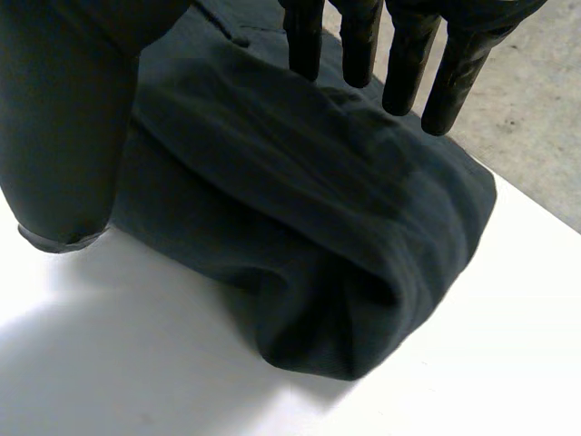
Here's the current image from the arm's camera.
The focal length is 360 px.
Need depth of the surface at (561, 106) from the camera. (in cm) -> Approximately 54.8 centimeters.
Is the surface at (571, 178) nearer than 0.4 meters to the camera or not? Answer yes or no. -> no
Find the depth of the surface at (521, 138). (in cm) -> Around 58.6 centimeters.
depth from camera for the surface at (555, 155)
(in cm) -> About 56.7 centimeters from the camera.
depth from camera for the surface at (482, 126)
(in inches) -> About 24.1 inches.
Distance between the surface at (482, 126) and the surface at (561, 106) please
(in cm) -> Best guess: 11.0 centimeters.
